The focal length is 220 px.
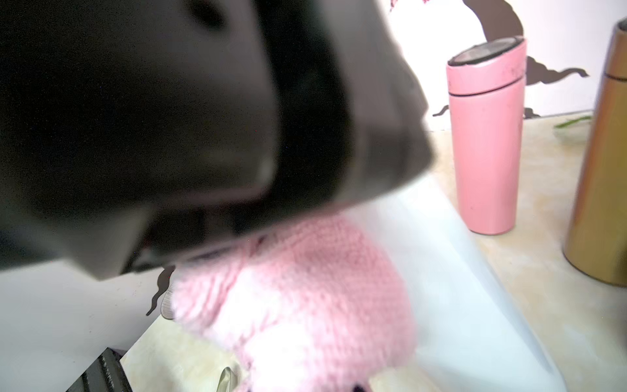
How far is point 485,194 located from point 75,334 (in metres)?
0.722

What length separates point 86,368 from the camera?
16.79 inches

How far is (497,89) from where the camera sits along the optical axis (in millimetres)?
209

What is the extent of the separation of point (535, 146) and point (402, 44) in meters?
0.342

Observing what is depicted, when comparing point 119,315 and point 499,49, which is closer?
point 499,49

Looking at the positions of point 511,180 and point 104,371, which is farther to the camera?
point 104,371

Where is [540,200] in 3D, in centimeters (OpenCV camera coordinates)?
(33.6, 1.5, 31.3)

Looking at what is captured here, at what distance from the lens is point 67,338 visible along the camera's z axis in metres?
0.408

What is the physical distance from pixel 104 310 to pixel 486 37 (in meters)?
0.941

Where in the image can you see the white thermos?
(458, 271)

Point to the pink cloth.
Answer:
[298,298]

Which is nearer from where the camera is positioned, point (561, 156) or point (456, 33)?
point (561, 156)

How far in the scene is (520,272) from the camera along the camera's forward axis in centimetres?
25.6

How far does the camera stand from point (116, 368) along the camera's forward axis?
1.303 ft

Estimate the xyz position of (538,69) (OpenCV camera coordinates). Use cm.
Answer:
(46.8, -22.2, 43.9)

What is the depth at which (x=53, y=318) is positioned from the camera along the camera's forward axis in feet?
1.294

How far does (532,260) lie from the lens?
26.1cm

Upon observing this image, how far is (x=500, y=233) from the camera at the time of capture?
29.8 centimetres

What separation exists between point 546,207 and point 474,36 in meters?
0.361
